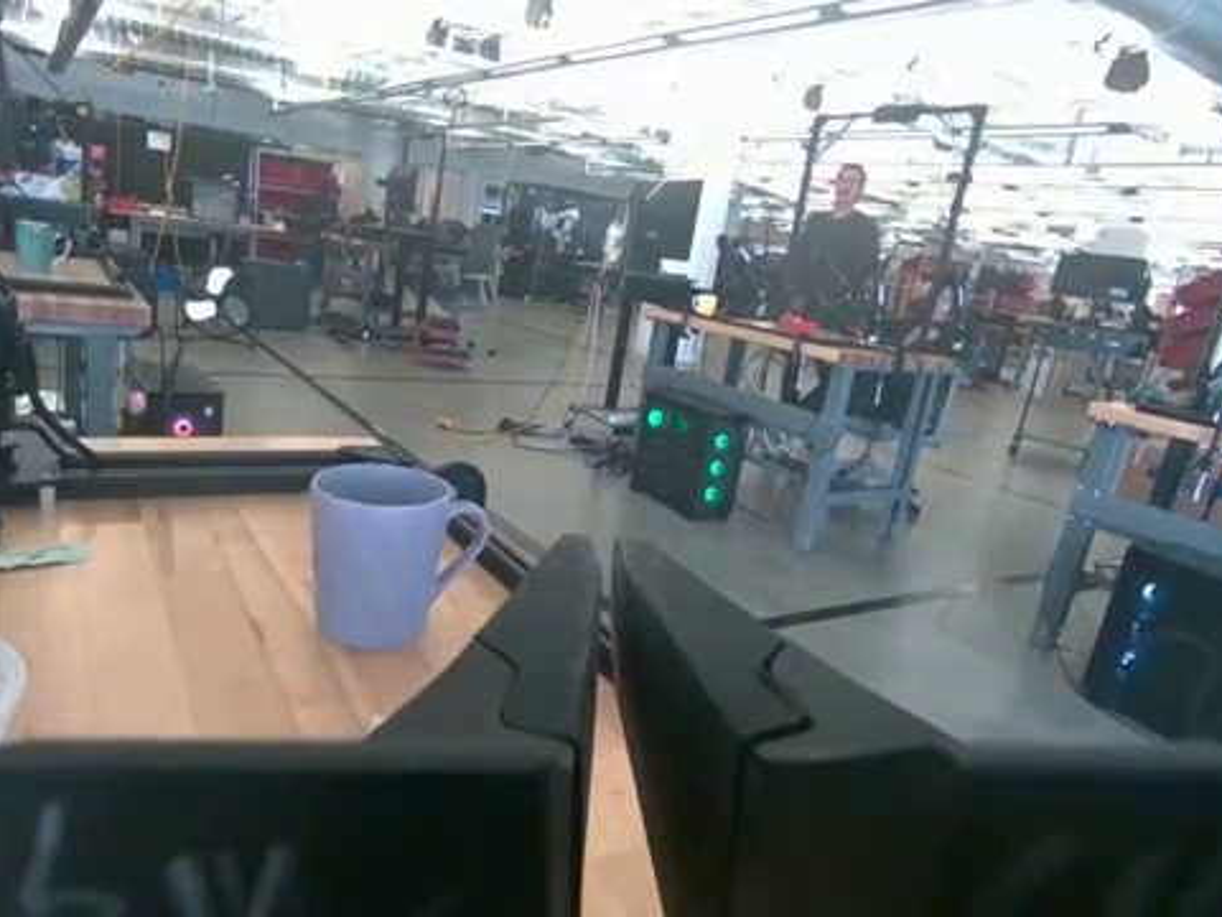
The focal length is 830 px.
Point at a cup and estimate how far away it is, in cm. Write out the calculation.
Pixel: (362, 569)
Edge pixels: (400, 467), (400, 648)
Apparent span = 648 - 467 = 181 px
Actual span ≈ 11.9 cm
Distance = focal length × actual span / apparent span = 830 × 11.9 / 181 = 54.6 cm
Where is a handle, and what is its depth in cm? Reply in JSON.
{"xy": [464, 508], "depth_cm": 54.8}
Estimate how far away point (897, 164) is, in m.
4.447
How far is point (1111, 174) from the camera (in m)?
4.708
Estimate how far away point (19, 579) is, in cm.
54.4
